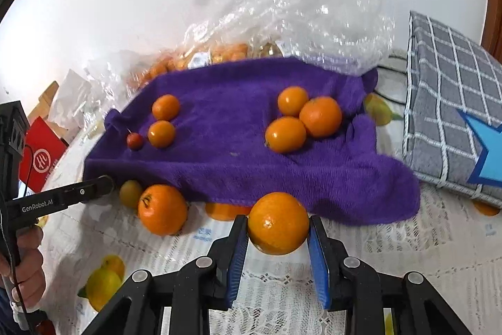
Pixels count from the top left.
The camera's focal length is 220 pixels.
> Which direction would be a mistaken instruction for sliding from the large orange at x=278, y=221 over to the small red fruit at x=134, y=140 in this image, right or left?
Right.
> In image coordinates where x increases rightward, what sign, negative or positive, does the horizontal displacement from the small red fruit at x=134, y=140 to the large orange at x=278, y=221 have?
Positive.
